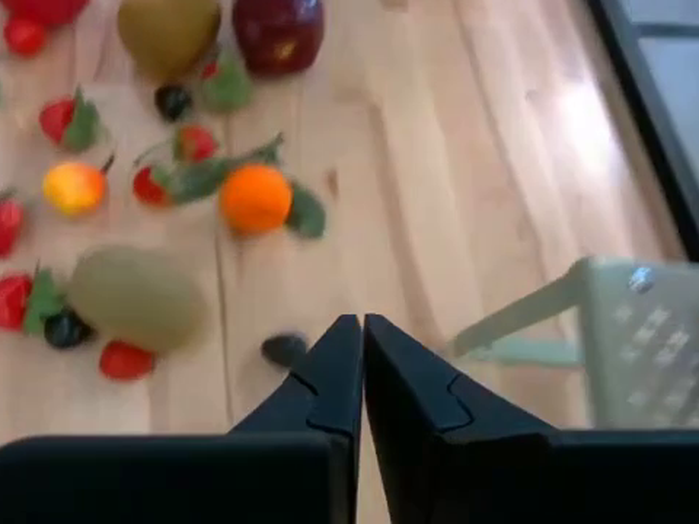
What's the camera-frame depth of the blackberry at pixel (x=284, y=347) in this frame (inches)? Approximately 10.8 in.
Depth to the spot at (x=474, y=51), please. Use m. Depth: 0.409 m.
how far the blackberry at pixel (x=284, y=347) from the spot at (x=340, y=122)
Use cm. My estimate is 17.5 cm.
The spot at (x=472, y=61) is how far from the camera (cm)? 40.4 cm from the camera.
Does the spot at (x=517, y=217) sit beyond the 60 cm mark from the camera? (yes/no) no
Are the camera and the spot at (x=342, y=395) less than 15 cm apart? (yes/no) yes
